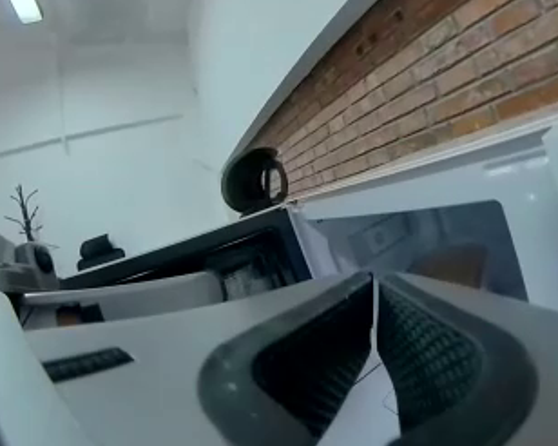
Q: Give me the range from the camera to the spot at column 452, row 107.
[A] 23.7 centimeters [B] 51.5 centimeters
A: [B]
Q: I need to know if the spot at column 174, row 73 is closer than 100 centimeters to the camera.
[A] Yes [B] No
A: [B]
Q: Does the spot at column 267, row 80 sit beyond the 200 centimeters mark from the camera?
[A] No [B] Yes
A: [A]
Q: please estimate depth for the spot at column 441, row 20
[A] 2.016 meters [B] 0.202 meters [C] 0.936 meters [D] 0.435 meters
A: [D]
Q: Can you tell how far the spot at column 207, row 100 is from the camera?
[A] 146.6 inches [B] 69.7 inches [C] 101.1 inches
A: [C]
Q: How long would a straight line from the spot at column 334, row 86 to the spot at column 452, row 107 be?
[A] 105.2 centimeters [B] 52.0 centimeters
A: [B]
